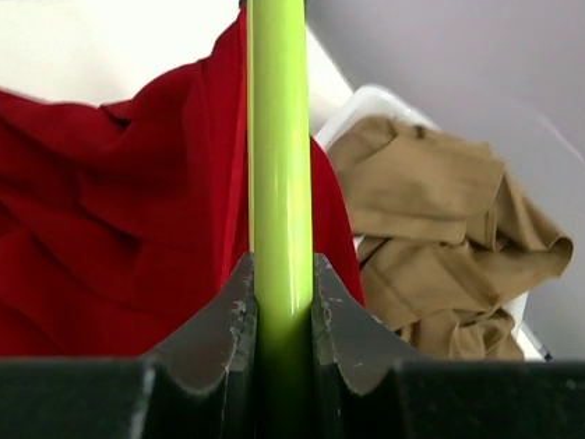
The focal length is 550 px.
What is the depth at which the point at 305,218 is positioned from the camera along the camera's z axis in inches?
4.65

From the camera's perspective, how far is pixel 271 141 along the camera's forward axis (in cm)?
12.0

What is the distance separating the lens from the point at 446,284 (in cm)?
50.8

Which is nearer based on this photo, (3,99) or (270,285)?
(270,285)

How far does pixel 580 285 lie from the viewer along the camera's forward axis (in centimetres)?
69.1

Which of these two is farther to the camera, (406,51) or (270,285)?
(406,51)

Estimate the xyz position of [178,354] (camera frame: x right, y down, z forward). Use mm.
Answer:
(-17, 20, 84)

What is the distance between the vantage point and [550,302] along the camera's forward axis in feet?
2.392

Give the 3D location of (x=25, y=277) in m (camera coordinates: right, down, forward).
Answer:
(-0.190, 0.041, 0.389)

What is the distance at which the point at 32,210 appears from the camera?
430mm

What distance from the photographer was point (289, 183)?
11.7cm

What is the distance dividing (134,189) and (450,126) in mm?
493

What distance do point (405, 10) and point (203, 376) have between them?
0.772m

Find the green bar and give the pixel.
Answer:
[277,72]

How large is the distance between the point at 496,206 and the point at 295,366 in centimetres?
53.8

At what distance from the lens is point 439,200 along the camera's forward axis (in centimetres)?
55.5

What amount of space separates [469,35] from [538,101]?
12.3 centimetres

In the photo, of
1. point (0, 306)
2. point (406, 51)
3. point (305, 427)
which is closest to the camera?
point (305, 427)
